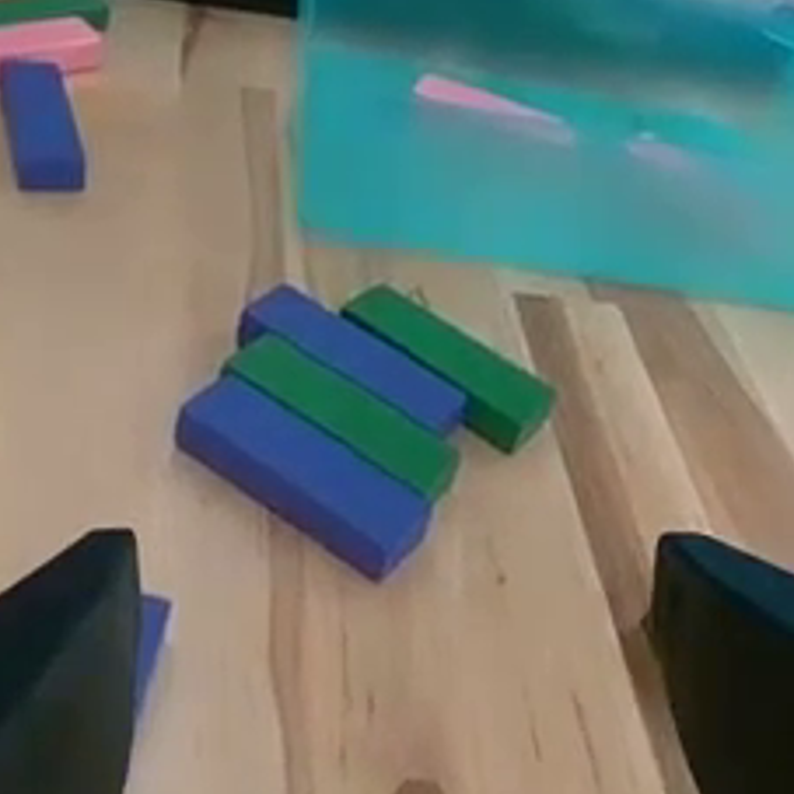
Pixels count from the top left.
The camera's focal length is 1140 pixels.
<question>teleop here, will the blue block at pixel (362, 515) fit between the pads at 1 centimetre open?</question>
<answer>no</answer>
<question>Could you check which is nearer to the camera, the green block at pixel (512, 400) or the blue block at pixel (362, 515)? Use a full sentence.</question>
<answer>Out of the green block at pixel (512, 400) and the blue block at pixel (362, 515), closest to the camera is the blue block.</answer>
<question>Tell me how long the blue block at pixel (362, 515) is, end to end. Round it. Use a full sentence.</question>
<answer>The longest measurement of the blue block at pixel (362, 515) is around 8 centimetres.</answer>
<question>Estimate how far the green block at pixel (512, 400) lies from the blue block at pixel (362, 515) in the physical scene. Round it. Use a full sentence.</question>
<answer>The direct distance between the blue block at pixel (362, 515) and the green block at pixel (512, 400) works out to 8 centimetres.</answer>
